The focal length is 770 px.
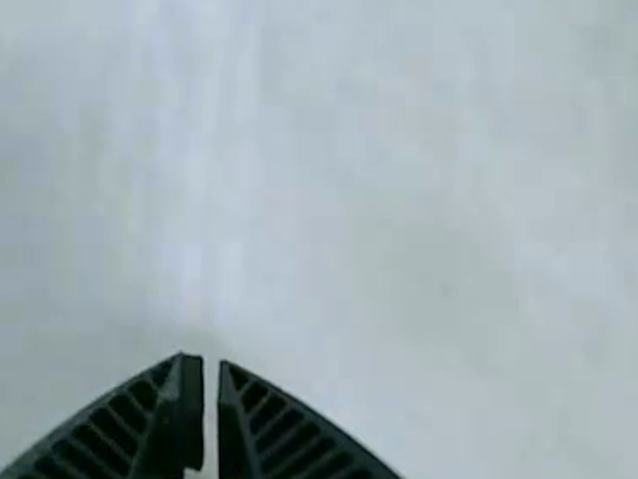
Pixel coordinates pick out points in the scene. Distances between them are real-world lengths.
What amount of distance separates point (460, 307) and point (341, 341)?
2.3cm

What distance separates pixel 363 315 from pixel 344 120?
40 millimetres

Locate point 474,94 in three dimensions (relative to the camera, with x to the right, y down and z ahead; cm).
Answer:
(2.9, -2.7, 15.2)

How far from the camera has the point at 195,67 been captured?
0.168 metres

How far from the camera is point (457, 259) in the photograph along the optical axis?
146mm

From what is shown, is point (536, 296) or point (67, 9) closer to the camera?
point (536, 296)

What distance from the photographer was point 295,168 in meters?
0.157

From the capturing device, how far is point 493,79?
152mm

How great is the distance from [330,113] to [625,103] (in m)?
0.053

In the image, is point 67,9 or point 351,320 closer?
point 351,320

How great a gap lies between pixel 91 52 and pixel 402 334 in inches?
3.78

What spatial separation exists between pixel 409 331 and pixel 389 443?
21 mm

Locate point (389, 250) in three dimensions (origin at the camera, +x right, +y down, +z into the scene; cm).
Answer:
(1.3, 0.2, 14.9)

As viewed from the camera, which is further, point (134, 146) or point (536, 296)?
point (134, 146)

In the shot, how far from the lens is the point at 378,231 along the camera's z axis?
5.90 inches

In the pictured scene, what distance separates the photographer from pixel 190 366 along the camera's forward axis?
0.129 metres

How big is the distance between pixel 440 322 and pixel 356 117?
44 millimetres

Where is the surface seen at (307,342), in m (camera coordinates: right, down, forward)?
(-0.002, 0.020, 0.148)

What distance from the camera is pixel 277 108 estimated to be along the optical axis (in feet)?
0.528

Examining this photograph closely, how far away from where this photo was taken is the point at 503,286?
0.468ft

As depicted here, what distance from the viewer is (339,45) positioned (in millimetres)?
161
